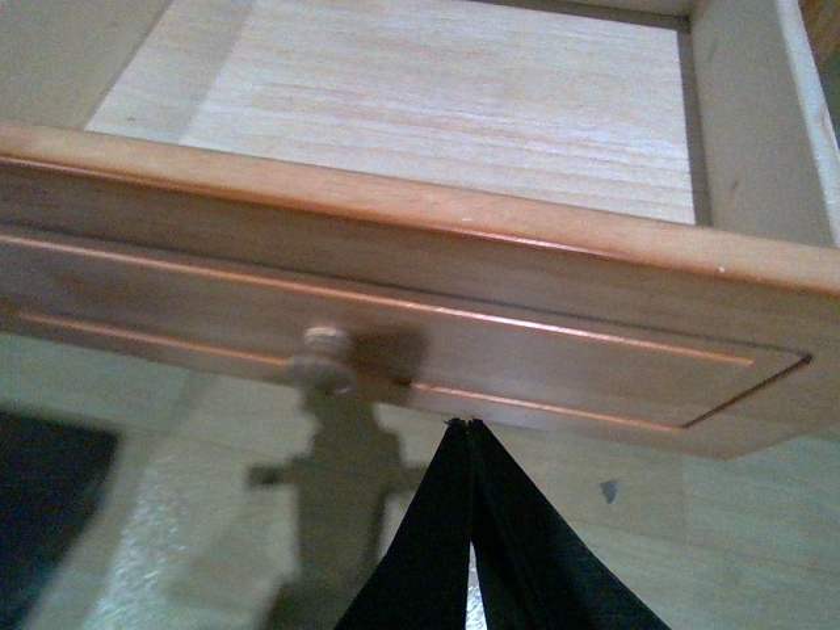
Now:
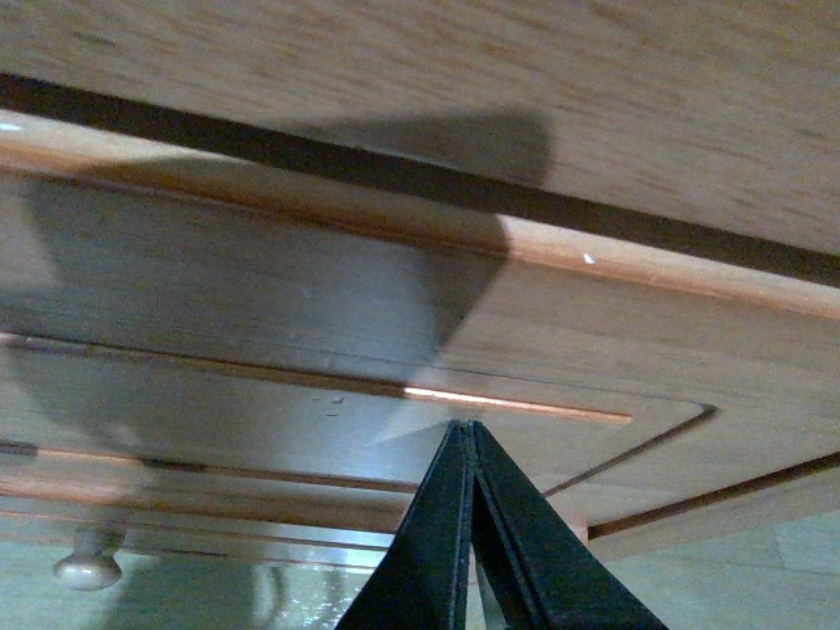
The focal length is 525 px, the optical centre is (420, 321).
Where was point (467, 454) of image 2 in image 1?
on the gripper
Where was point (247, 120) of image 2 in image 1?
out of view
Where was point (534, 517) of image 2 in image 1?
on the gripper
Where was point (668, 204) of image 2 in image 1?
out of view
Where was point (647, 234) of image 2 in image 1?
out of view
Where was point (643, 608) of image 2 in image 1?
on the gripper
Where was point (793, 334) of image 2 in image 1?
out of view
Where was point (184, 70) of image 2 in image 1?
out of view
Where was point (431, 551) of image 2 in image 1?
on the gripper
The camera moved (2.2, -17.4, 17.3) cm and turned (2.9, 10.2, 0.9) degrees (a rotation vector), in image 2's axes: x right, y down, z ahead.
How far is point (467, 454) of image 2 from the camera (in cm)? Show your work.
Match in image 1: it moves with the camera, so can't triangulate
Depth by eye ≈ 8.2 cm
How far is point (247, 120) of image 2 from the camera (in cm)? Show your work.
Match in image 1: out of view, so can't triangulate
Depth by eye ≈ 5.2 cm
